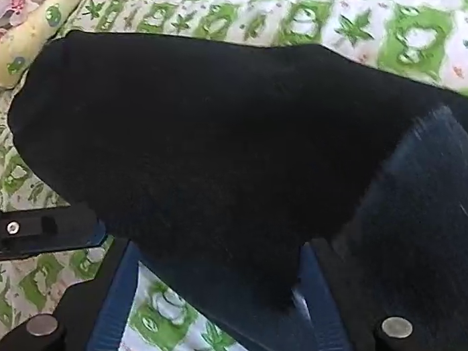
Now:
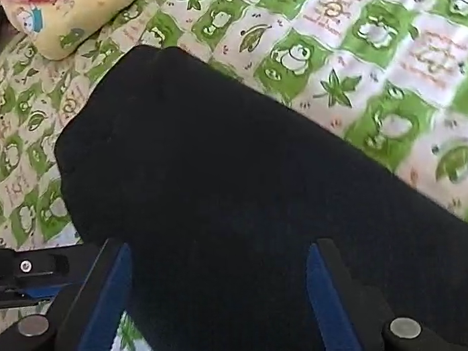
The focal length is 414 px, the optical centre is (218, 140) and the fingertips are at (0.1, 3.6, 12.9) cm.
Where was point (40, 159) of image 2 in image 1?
[4, 154]
